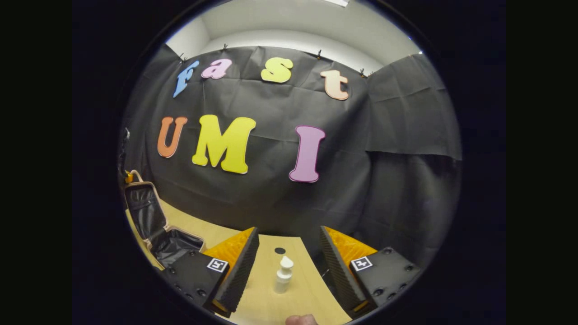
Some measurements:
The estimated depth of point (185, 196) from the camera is 29.0 inches.
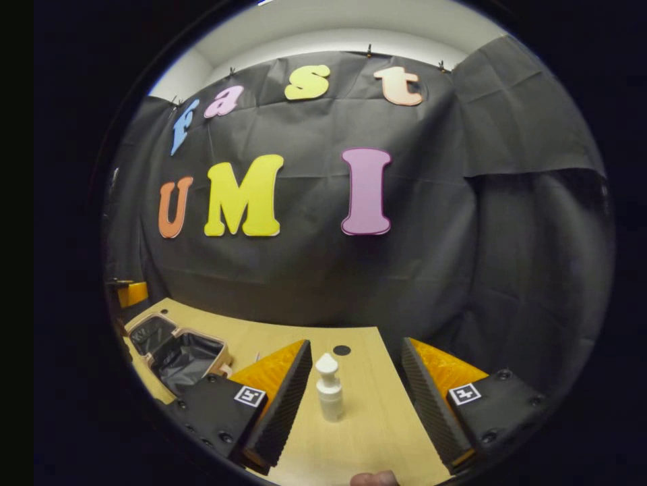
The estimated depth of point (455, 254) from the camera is 27.8 inches.
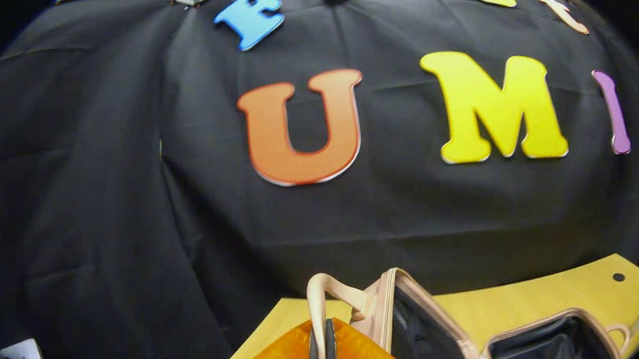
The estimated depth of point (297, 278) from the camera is 21.5 inches.
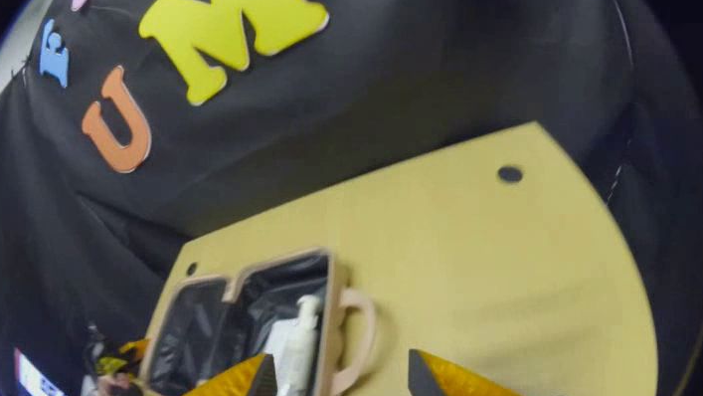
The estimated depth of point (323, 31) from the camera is 22.1 inches.
